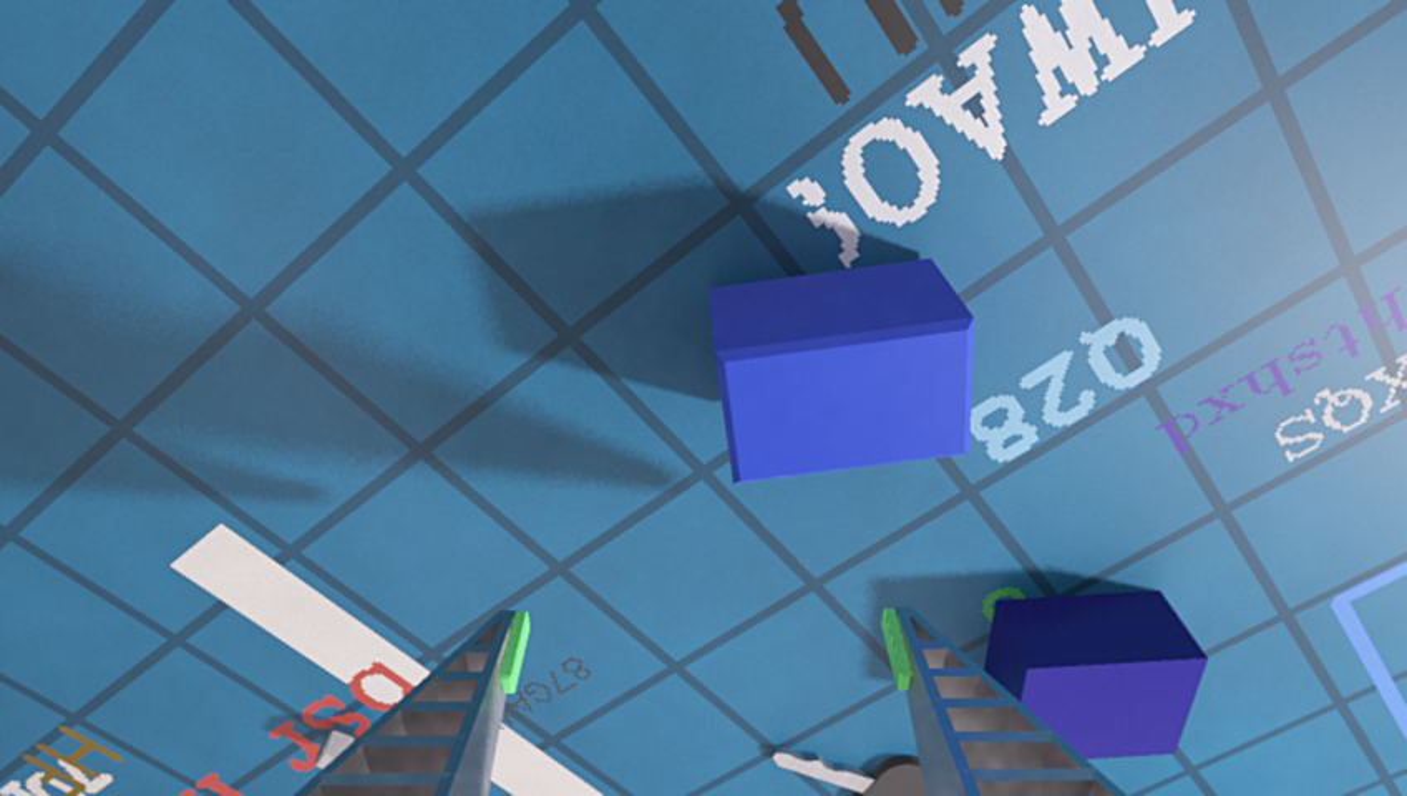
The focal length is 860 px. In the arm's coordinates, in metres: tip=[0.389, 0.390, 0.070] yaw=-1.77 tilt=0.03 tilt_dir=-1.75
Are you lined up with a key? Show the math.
Key: pixel (863, 783)
Where the gripper would land: (700, 526)
Gap right in the image ≈ 0.042 m
Gap up in the image ≈ -0.087 m
Image right, in the arm's axes = (cos(yaw), sin(yaw)) = (cos(-1.77), sin(-1.77)) = (-0.198, -0.980)
Image up, in the arm's axes = (-sin(yaw), cos(yaw)) = (0.980, -0.198)
Move = gap right × image right + gap up × image up = 0.042 × (-0.198, -0.980) + (-0.087) × (0.980, -0.198) = (-0.094, -0.024) m
Target = tip + move = (0.389, 0.390) + (-0.094, -0.024) = (0.295, 0.366) m
Length of the move = √((-0.094)² + (-0.024)²) = 0.097 m
Lined up (within 0.02 m)? 0.097 ≥ 0.02, so no
